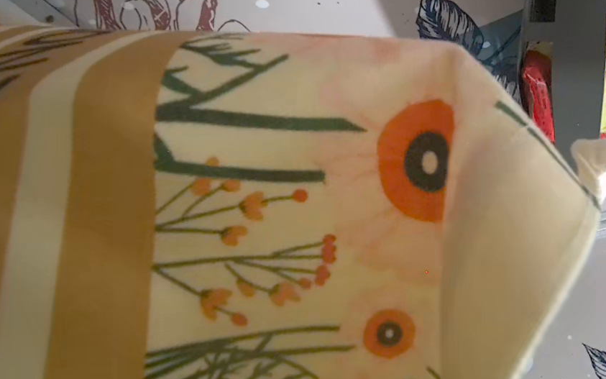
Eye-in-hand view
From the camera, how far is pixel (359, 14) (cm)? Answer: Maybe 47.0 centimeters.
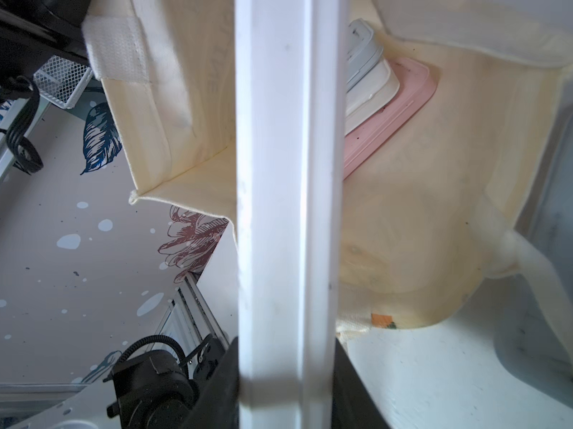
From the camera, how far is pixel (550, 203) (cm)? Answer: Maybe 17.0 centimeters.
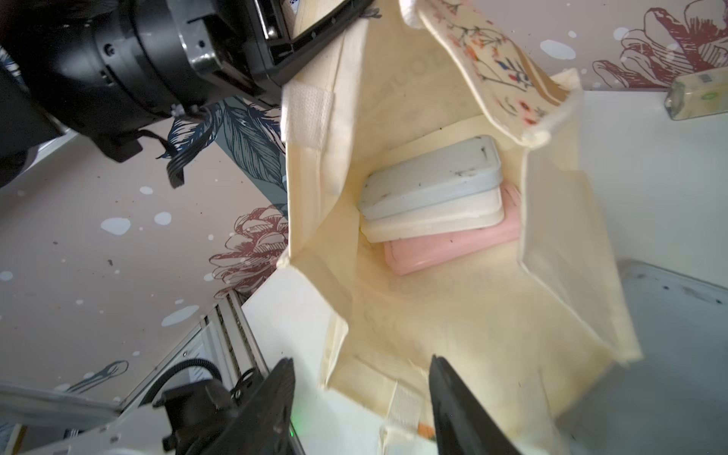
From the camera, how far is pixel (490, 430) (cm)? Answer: Maybe 6.3 centimeters.
